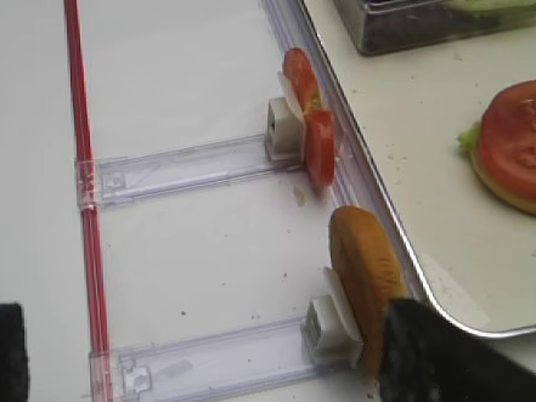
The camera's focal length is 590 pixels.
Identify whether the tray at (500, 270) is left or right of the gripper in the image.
right

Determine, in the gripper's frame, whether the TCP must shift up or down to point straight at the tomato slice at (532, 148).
down

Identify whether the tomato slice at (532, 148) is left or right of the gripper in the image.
right

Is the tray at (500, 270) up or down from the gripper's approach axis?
down

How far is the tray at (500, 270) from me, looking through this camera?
0.335 metres

